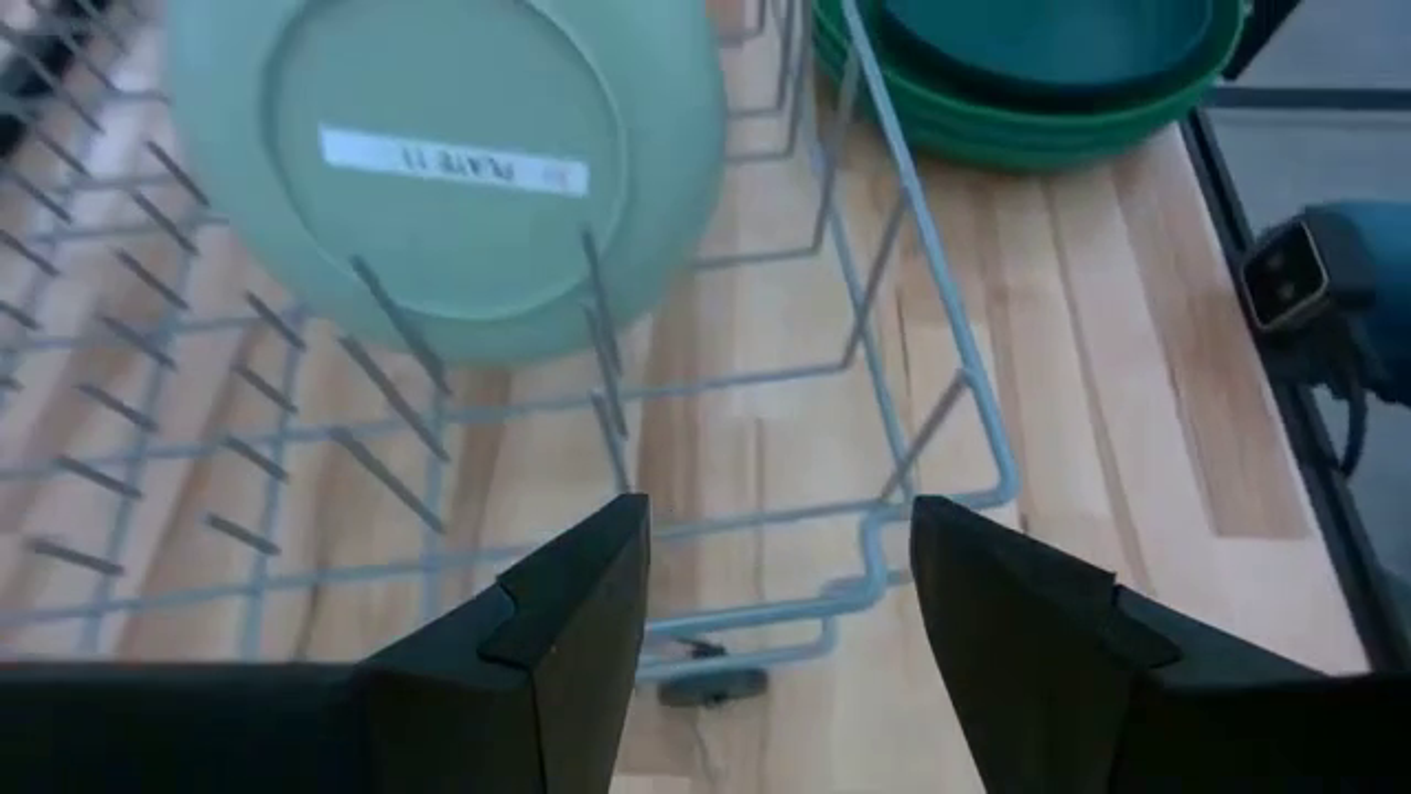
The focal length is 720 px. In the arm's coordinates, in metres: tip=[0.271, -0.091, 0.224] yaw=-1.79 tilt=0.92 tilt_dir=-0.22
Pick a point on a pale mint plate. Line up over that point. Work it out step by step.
Pale mint plate: at (419, 133)
Going straight down, the gripper lands at: (739, 737)
Offset right in the image: about -0.099 m
Offset up in the image: about 0.143 m
Image right, in the arm's axes = (cos(yaw), sin(yaw)) = (cos(-1.79), sin(-1.79)) = (-0.217, -0.976)
Image up, in the arm's axes = (-sin(yaw), cos(yaw)) = (0.976, -0.217)
Move = offset right * image right + offset up * image up = -0.099 * (-0.217, -0.976) + 0.143 * (0.976, -0.217) = (0.161, 0.066) m
New position = tip + move = (0.271, -0.091) + (0.161, 0.066) = (0.432, -0.025) m
Distance to move = sqrt(0.161^2 + 0.066^2) = 0.174 m
Already lined up (within 0.02 m)? 0.174 >= 0.02, so no
